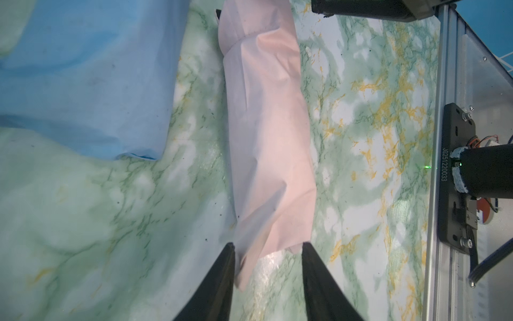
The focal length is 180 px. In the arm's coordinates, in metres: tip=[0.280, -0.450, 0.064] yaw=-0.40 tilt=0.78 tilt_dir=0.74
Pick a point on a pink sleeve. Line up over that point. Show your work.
Pink sleeve: at (266, 139)
Spot straight below the gripper: (242, 234)
Error right in the picture ≈ 0.000 m
Error up in the picture ≈ 0.056 m
Picture right, in the arm's axes = (cos(yaw), sin(yaw)) = (cos(-0.40), sin(-0.40)) = (0.921, -0.389)
Picture up, in the arm's axes = (-sin(yaw), cos(yaw)) = (0.389, 0.921)
Move = error right × picture right + error up × picture up = 0.000 × (0.921, -0.389) + 0.056 × (0.389, 0.921) = (0.022, 0.052) m
Target = tip + move = (0.280, -0.450) + (0.022, 0.052) = (0.302, -0.398) m
Length of the move = √(0.022² + 0.052²) = 0.056 m
Lined up before moving (within 0.02 m)? 0.056 ≥ 0.02, so no
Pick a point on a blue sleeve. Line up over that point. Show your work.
Blue sleeve: at (83, 83)
Spot straight below the gripper: (242, 234)
Error right in the picture ≈ -0.086 m
Error up in the picture ≈ 0.071 m
Picture right, in the arm's axes = (cos(yaw), sin(yaw)) = (cos(-0.40), sin(-0.40)) = (0.921, -0.389)
Picture up, in the arm's axes = (-sin(yaw), cos(yaw)) = (0.389, 0.921)
Move = error right × picture right + error up × picture up = -0.086 × (0.921, -0.389) + 0.071 × (0.389, 0.921) = (-0.052, 0.099) m
Target = tip + move = (0.280, -0.450) + (-0.052, 0.099) = (0.228, -0.351) m
Length of the move = √((-0.052)² + 0.099²) = 0.112 m
Lined up before moving (within 0.02 m)? 0.112 ≥ 0.02, so no
